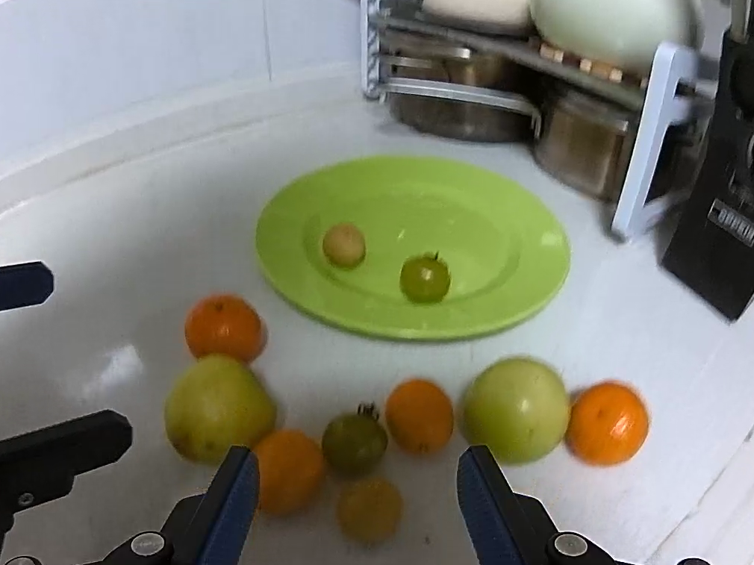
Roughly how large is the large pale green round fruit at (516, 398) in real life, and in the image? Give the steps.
Physical size: about 4.6 cm
Edges: (516, 357), (516, 463)
Size in pixels = 463 - 357 = 106 px
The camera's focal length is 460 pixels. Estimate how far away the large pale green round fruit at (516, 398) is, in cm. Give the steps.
Distance = focal length * physical size / size in pixels = 460 * 4.6 / 106 = 20.0 cm
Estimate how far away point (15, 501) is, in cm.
8.7
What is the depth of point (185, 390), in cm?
18.6
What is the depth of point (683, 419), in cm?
21.5
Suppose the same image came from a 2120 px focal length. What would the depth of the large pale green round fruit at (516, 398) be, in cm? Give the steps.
Distance = focal length * physical size / size in pixels = 2120 * 4.6 / 106 = 92.0 cm
